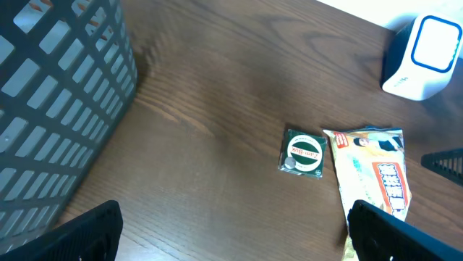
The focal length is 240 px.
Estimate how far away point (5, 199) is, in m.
0.182
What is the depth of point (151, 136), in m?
0.365
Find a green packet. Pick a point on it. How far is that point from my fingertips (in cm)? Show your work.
Where the fingertips would meet: at (231, 214), depth ≈ 9.5 cm
Green packet: at (302, 148), depth ≈ 35.8 cm
Forward = object depth - fingertip depth = 35.8 - 9.5 = 26.3 cm
Right of the fingertips ≈ 10.6 cm
Down from the fingertips ≈ -0.8 cm
Total distance = √(forward² + right² + down²) = √(26.3² + 10.6² + (-0.8)²) = 28.4 cm
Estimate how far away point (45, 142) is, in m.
0.199
